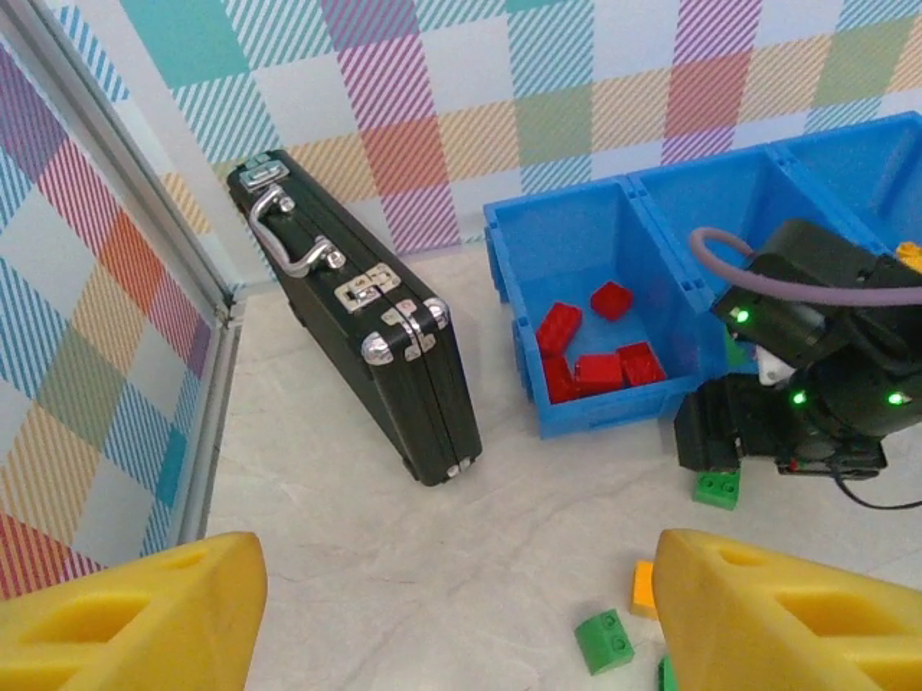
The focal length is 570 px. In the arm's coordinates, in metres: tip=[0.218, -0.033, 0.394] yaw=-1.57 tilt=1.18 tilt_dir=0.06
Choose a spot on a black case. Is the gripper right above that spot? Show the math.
Black case: pixel (360, 339)
Spot straight below the gripper: below the picture
Gap right in the picture ≈ -0.085 m
Gap up in the picture ≈ 0.211 m
Picture right, in the arm's axes = (cos(yaw), sin(yaw)) = (cos(-1.57), sin(-1.57)) = (0.001, -1.000)
Picture up, in the arm's axes = (-sin(yaw), cos(yaw)) = (1.000, 0.001)
Move = gap right × picture right + gap up × picture up = -0.085 × (0.001, -1.000) + 0.211 × (1.000, 0.001) = (0.211, 0.085) m
Target = tip + move = (0.218, -0.033) + (0.211, 0.085) = (0.429, 0.052) m
Length of the move = √(0.211² + 0.085²) = 0.227 m
Lined up (within 0.02 m)? 0.227 ≥ 0.02, so no
